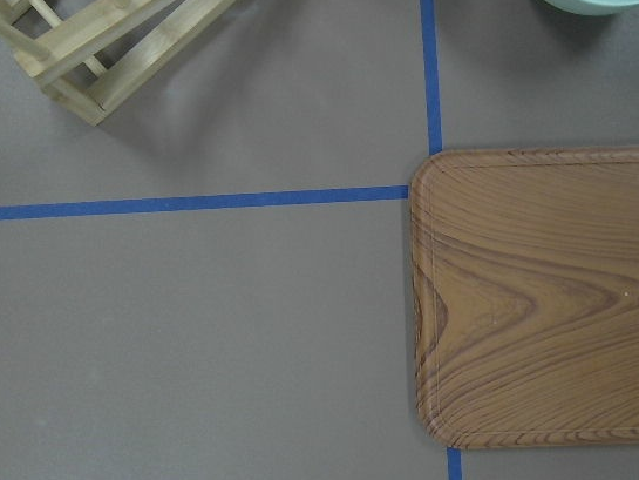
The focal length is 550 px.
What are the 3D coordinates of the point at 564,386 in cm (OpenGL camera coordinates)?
(17.6, -10.6, -38.9)

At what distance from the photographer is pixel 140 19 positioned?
343 mm

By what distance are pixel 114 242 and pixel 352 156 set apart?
0.190 m

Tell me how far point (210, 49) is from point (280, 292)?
0.192 metres

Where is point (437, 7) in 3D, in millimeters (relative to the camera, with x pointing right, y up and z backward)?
(90, 177, -415)

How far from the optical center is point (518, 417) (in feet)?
1.275

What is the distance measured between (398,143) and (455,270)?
10.4cm

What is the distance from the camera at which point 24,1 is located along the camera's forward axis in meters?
0.411

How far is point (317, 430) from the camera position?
15.78 inches

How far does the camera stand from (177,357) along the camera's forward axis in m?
0.406

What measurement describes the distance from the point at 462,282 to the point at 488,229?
0.043 m

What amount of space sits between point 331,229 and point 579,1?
0.227 meters

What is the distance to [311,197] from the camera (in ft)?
1.345

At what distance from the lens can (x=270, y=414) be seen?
1.320ft

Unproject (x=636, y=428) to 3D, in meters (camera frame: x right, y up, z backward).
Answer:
(0.228, -0.136, -0.387)

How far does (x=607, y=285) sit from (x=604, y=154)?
0.096 m

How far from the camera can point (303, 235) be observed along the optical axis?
409 millimetres

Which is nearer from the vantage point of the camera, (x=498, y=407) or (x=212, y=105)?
(x=498, y=407)

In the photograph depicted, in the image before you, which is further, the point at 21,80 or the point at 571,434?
the point at 21,80

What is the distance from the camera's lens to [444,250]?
39.5 centimetres
